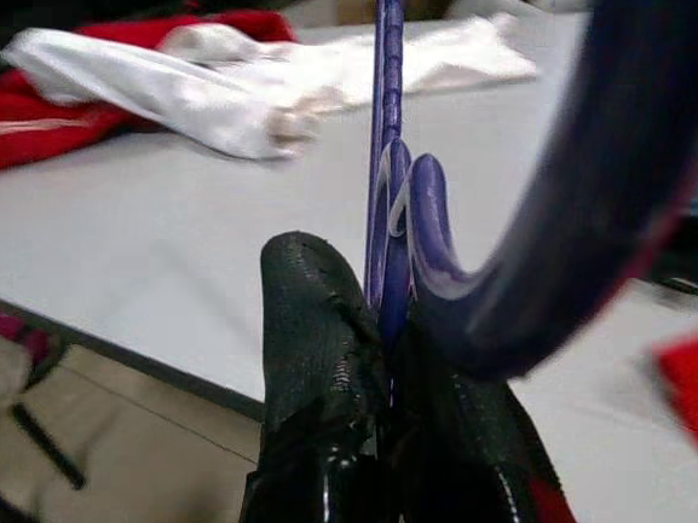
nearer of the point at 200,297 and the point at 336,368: the point at 336,368
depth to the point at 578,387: 182 mm
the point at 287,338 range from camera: 70 mm
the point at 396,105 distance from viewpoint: 128 mm
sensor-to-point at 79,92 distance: 477 mm
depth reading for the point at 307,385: 62 mm
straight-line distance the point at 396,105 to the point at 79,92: 462 mm
